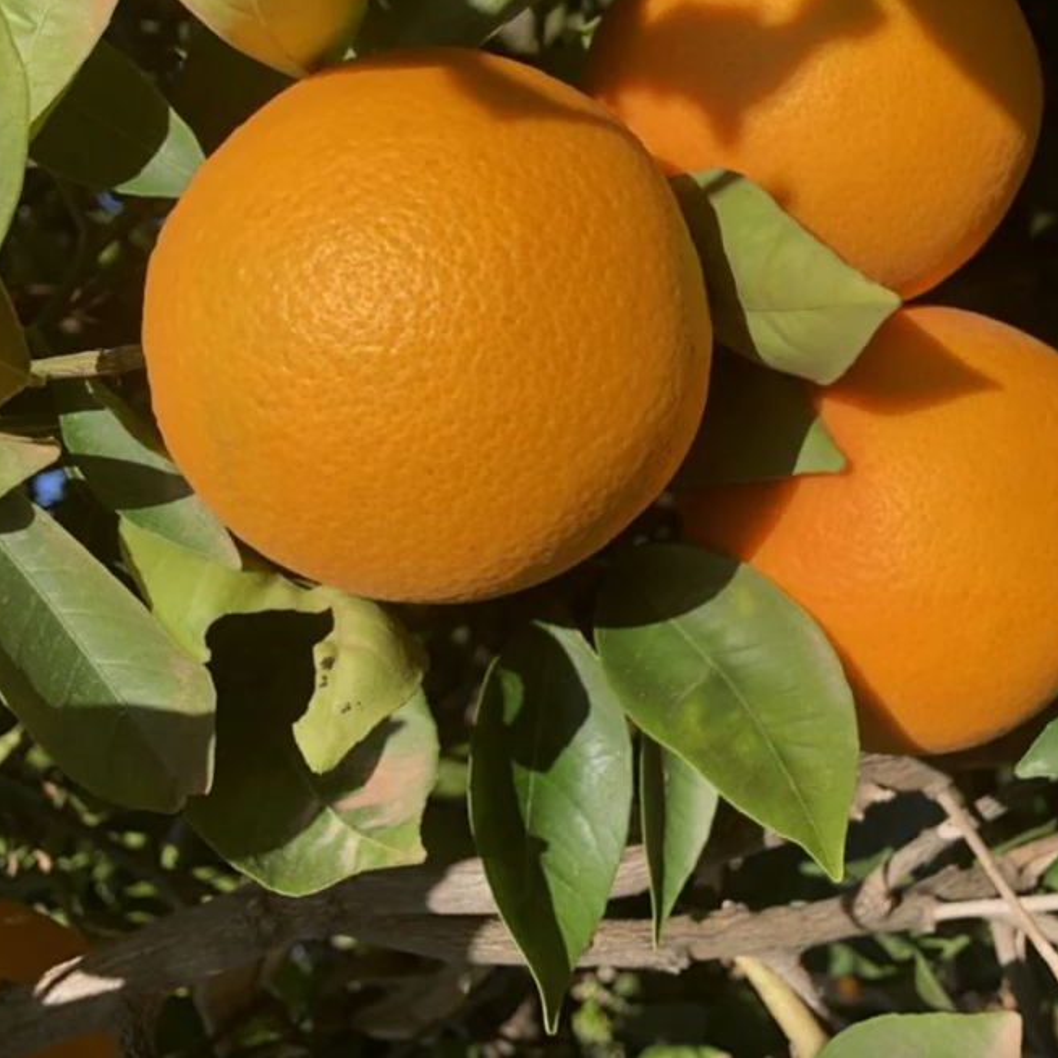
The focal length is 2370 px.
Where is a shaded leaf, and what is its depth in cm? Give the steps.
Pixel: (549, 798)
Edges: (545, 623), (552, 1031)
Span in pixels = sqrt((552 - 545)^2 + (1031 - 623)^2) = 408 px
Real span ≈ 6.6 cm
Depth = focal length * real span / span in pixels = 2370 * 6.6 / 408 = 38.3 cm
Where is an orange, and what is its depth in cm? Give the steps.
Pixel: (426, 329)
Edges: (143, 343), (706, 313)
Span in pixels = sqrt((706 - 143)^2 + (343 - 313)^2) = 564 px
Real span ≈ 7.7 cm
Depth = focal length * real span / span in pixels = 2370 * 7.7 / 564 = 32.4 cm
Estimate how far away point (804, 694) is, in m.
0.369
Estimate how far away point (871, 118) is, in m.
0.371
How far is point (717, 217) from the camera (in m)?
0.364
